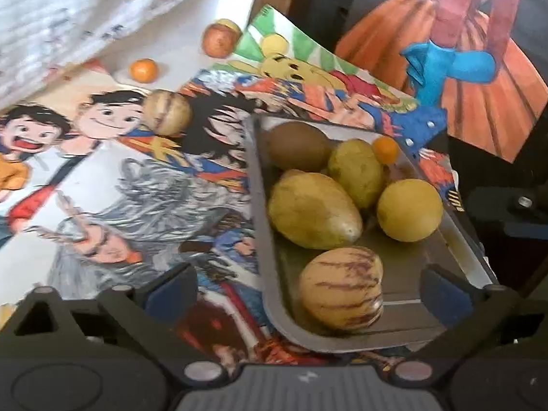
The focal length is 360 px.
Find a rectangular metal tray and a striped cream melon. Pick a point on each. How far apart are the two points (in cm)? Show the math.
Rectangular metal tray: at (265, 231), depth ≈ 25.7 cm
Striped cream melon: at (341, 288), depth ≈ 19.8 cm
Difference across the image ≈ 5.5 cm
Depth difference = 25.7 - 19.8 = 5.9 cm
Straight-line distance = sqrt(difference across the image^2 + depth difference^2) = sqrt(5.5^2 + 5.9^2) = 8.1 cm
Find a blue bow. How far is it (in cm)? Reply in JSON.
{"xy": [472, 66], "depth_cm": 84.0}
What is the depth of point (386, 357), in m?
0.208
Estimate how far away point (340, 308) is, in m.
0.194
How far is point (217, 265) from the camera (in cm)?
22.2
